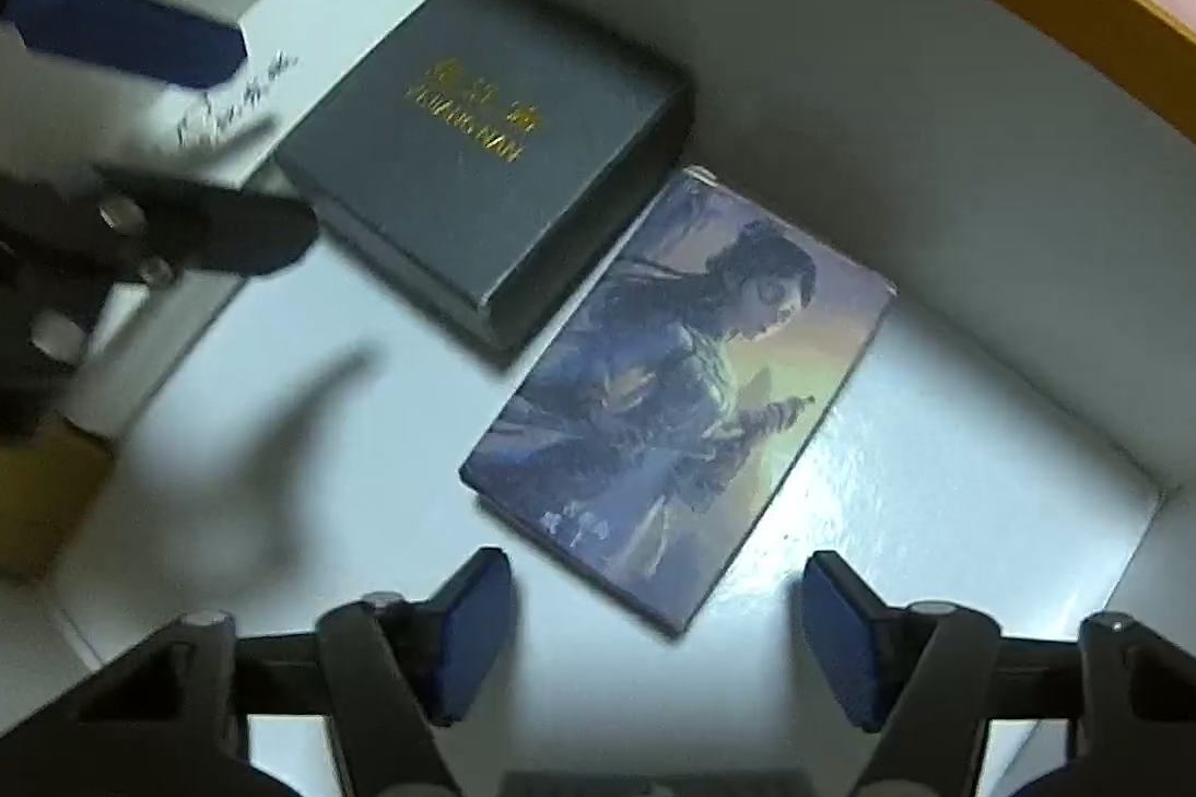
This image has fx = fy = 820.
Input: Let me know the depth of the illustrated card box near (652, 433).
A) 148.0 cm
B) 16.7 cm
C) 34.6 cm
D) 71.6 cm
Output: B
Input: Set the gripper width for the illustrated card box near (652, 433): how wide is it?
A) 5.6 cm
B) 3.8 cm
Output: A
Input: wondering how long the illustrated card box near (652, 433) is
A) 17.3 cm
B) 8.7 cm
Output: B
